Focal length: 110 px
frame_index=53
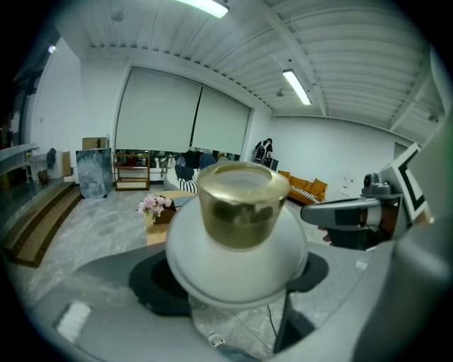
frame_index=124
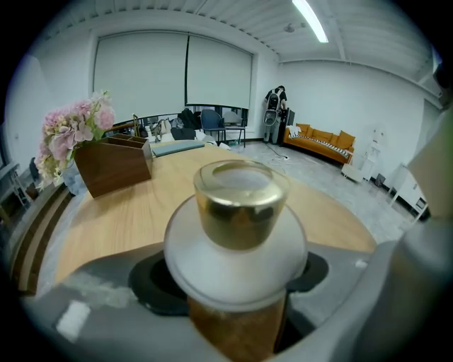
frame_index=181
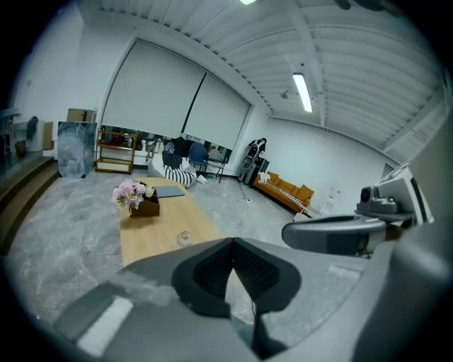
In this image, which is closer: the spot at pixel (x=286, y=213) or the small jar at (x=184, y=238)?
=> small jar at (x=184, y=238)
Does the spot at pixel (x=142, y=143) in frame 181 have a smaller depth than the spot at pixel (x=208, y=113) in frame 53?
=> Yes
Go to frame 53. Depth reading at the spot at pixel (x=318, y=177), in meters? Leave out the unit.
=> 2.43
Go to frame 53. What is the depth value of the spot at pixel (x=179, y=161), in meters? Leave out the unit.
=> 2.29
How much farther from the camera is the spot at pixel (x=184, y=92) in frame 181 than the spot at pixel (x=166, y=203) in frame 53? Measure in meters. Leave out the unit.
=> 1.21
